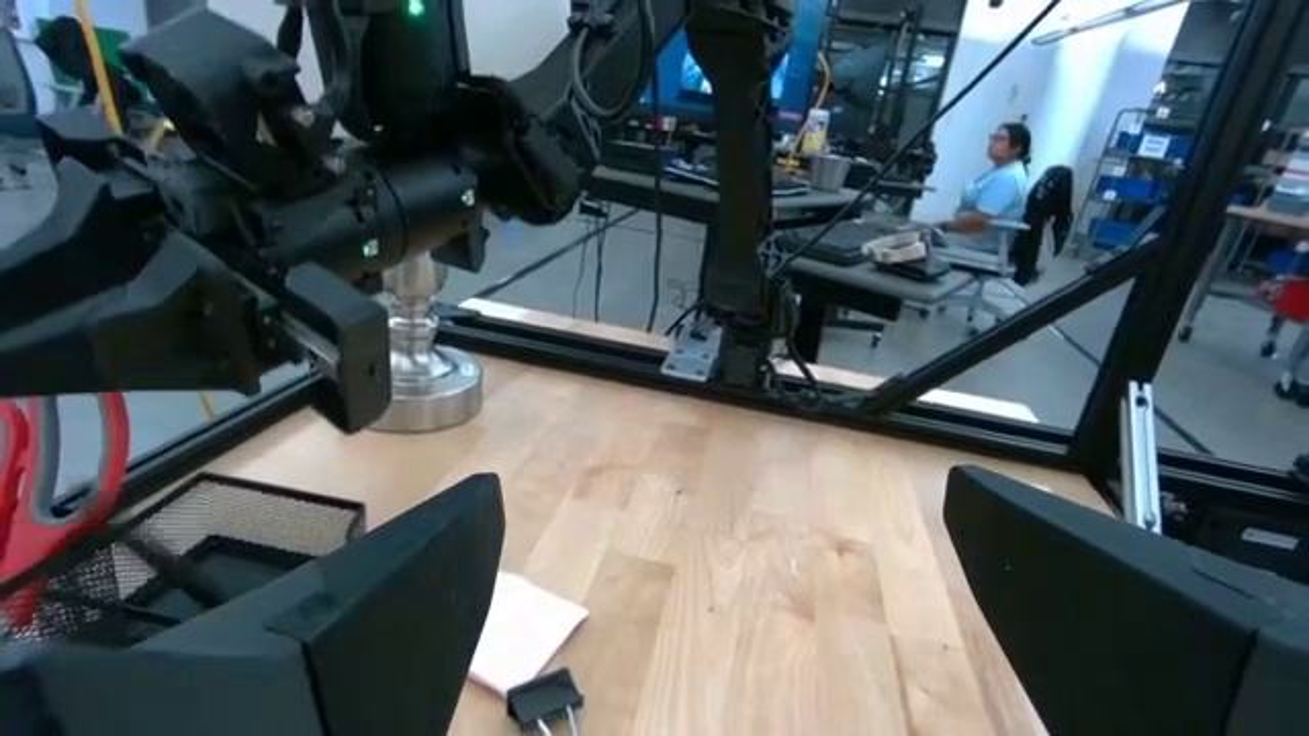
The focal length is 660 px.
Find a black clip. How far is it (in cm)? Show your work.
Location: (543, 698)
Endpoints: (508, 702), (581, 702)
Size in pixels = 581 - 508 = 73 px
Actual size: about 3.5 cm
Depth = focal length * actual size / size in pixels = 660 * 3.5 / 73 = 31.6 cm
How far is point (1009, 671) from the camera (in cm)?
39.1
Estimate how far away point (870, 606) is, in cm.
43.1
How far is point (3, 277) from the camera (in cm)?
21.8
